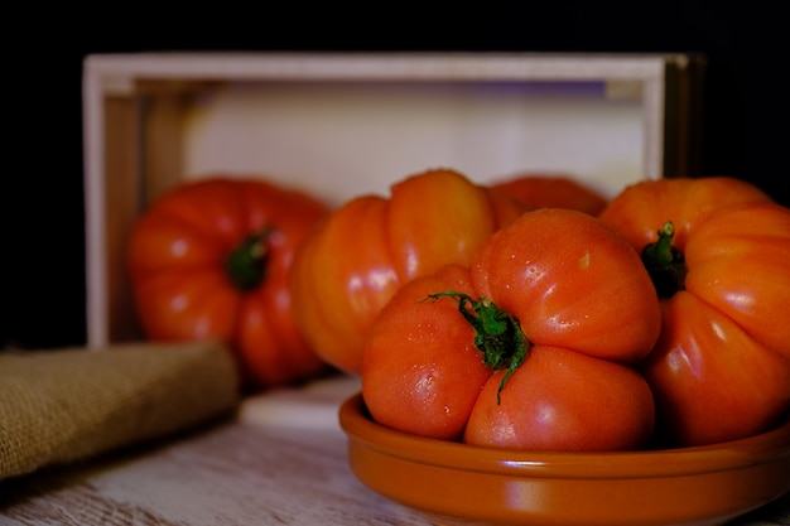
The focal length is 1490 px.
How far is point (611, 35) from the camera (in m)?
0.77
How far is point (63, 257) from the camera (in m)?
0.85
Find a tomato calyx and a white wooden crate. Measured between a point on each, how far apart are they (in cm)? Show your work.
Tomato calyx: at (492, 333), depth ≈ 48.6 cm
White wooden crate: at (361, 129), depth ≈ 84.1 cm
Difference across the image ≈ 11.1 cm
Depth difference = 84.1 - 48.6 = 35.5 cm
Straight-line distance = sqrt(difference across the image^2 + depth difference^2) = sqrt(11.1^2 + 35.5^2) = 37.2 cm
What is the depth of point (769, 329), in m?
0.50
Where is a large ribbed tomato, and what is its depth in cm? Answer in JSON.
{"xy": [521, 342], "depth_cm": 48.9}
